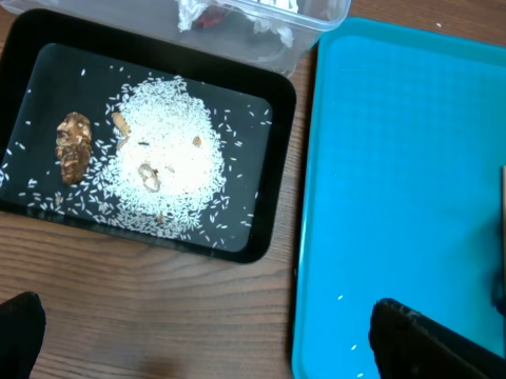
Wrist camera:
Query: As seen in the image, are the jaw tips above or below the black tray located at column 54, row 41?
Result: In the image, the jaw tips are below the black tray located at column 54, row 41.
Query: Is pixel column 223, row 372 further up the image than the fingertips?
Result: No.
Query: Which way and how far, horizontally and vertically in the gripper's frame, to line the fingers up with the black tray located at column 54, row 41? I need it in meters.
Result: Move the gripper 0.155 meters left and 0.057 meters up.
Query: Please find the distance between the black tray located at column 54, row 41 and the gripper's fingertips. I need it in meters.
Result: Looks like 0.341 meters.
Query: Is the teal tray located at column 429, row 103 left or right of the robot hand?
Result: Right, as far as I can tell.
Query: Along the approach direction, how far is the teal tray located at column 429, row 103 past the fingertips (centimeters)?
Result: Roughly 32.9 centimeters.
